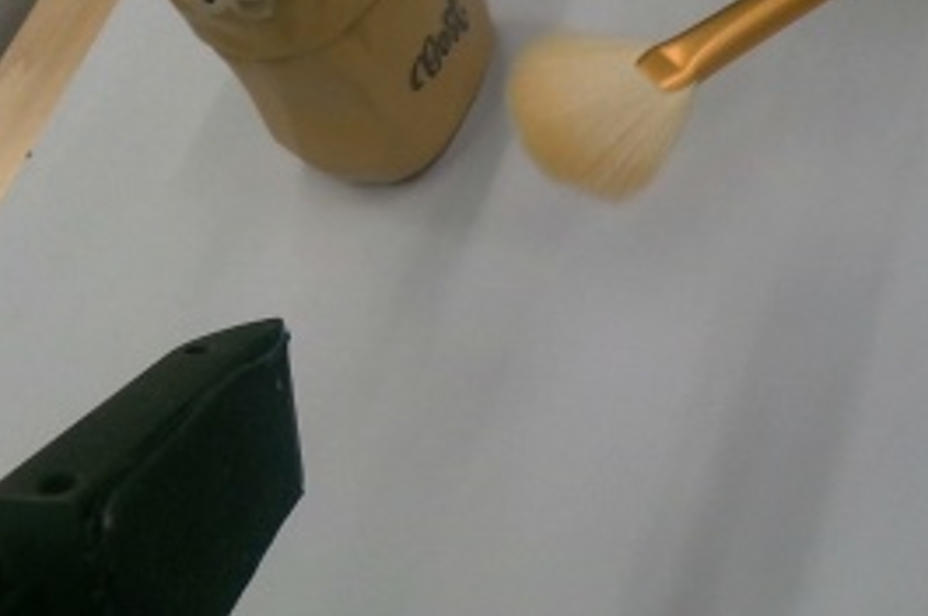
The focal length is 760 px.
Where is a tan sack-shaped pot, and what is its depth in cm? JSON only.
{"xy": [355, 54], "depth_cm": 20.7}
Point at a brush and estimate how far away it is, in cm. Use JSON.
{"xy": [600, 89], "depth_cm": 11.1}
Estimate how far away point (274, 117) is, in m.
0.235
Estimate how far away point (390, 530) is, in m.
0.214
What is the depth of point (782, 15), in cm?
11.6
